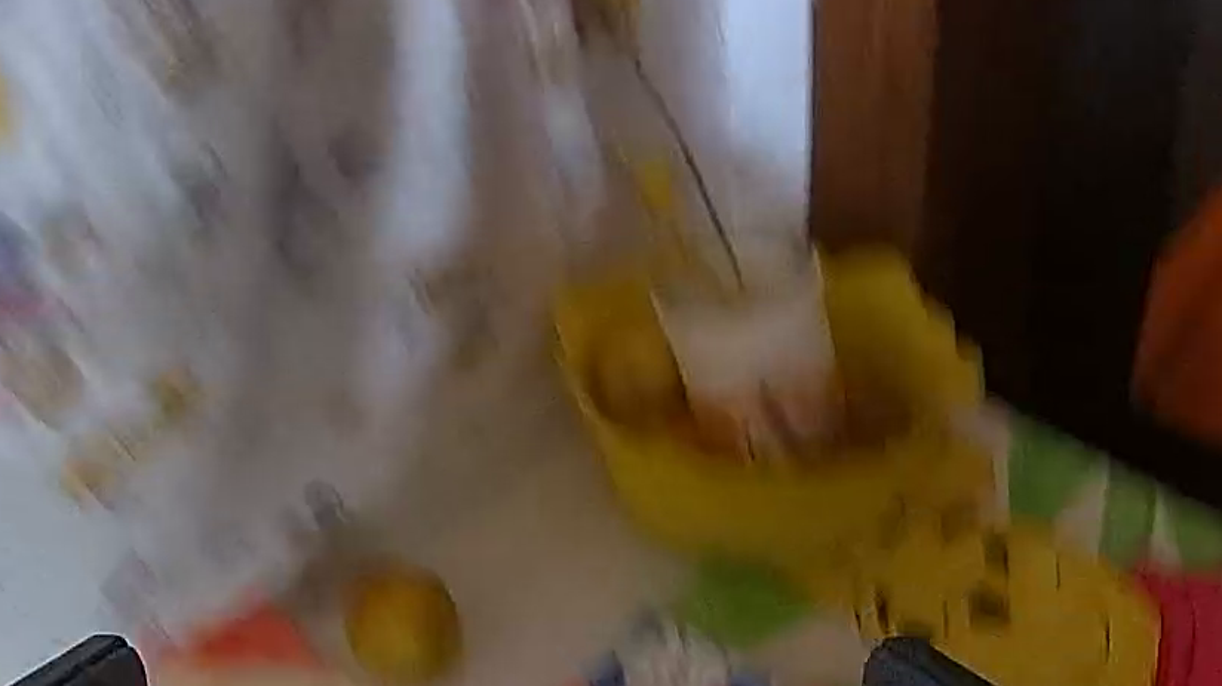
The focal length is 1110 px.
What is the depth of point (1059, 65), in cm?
69.8
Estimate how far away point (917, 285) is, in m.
0.63
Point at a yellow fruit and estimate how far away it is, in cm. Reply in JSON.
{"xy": [404, 625], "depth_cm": 49.7}
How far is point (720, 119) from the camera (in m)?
0.65
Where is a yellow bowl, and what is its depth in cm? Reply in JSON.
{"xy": [899, 351], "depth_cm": 57.9}
